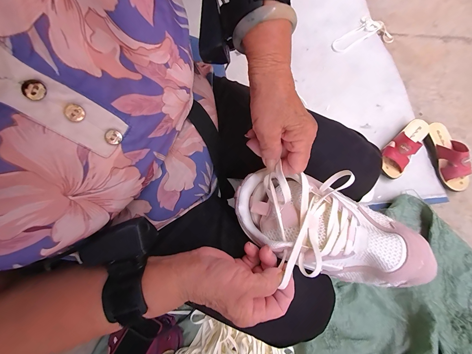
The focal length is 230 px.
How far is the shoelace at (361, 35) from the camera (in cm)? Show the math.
Opposite edges: (330, 47), (391, 35)
Physical size across the line of sight ~ 23.9 cm
Apparent size = sqrt((391 - 330)**2 + (47 - 35)**2) = 62 px
Depth = focal length * physical size / apparent size = 230 * 23.9 / 62 = 88.7 cm
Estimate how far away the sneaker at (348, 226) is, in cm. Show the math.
Opposite edges: (249, 239), (422, 236)
Physical size across the line of sight ~ 19.8 cm
Apparent size = sqrt((422 - 249)**2 + (239 - 236)**2) = 173 px
Depth = focal length * physical size / apparent size = 230 * 19.8 / 173 = 26.3 cm
